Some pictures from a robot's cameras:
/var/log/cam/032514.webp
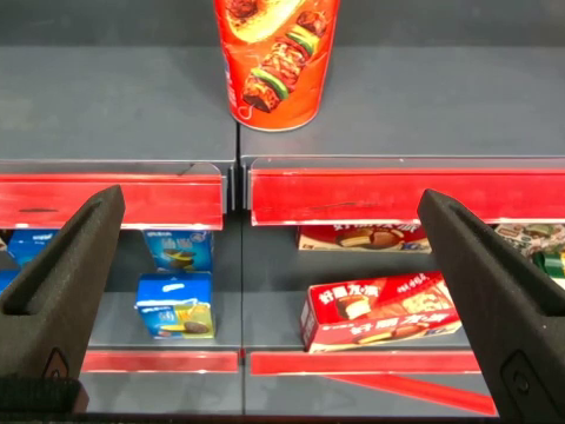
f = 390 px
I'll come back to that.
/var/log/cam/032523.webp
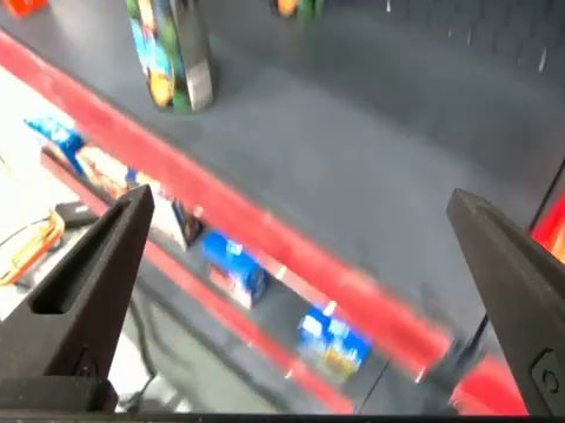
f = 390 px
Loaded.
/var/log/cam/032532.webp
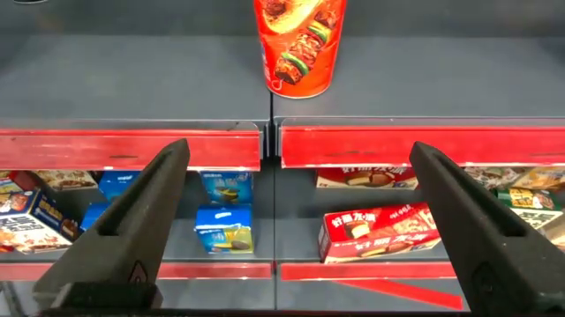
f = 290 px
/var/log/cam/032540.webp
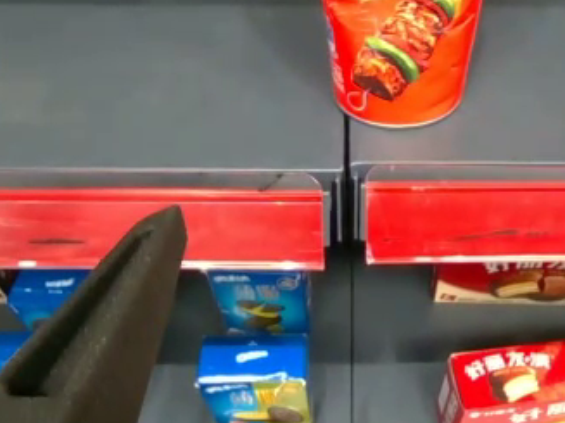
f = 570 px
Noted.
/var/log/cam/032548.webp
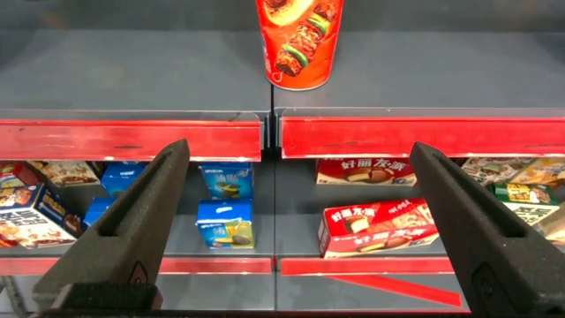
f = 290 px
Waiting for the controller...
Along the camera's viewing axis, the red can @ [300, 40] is 23.4cm out.
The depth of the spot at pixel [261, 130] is 25.5cm.
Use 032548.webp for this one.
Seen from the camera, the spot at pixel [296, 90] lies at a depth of 27.0cm.
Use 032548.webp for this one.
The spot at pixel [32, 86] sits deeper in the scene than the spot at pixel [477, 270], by 20.2cm.
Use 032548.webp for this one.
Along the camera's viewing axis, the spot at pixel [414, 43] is 31.5cm out.
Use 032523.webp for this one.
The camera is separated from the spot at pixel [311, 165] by 32.1cm.
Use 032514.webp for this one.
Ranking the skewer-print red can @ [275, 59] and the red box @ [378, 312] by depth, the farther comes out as the red box.
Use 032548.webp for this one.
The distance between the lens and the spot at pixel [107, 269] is 6.6cm.
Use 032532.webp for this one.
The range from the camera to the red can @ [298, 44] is 22.5cm.
